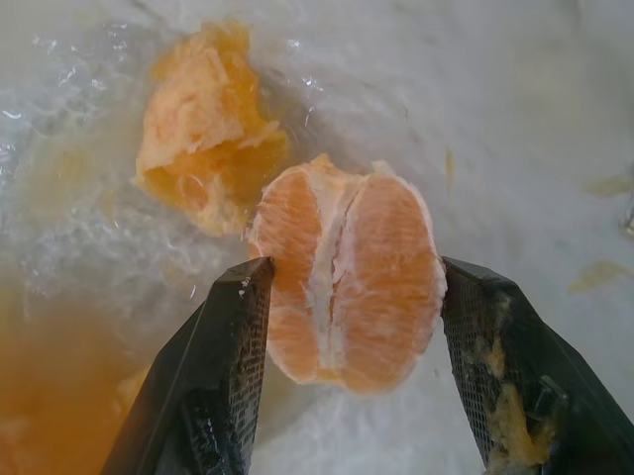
- how far is pixel (297,426) from the glossy orange segment seen at (347,281) in real life
- Approx. 4.9 centimetres.
- Depth of the glossy orange segment seen at (347,281) from the viewer?
- Approx. 9.7 centimetres.
- Calculate the distance from pixel (615,205) to pixel (454,208).
- Approx. 5.1 centimetres.
- How far off is pixel (568,240) from whoever took this picture?
- Approx. 11.7 centimetres.
- Find the depth of pixel (302,312).
- Approx. 10.3 centimetres.
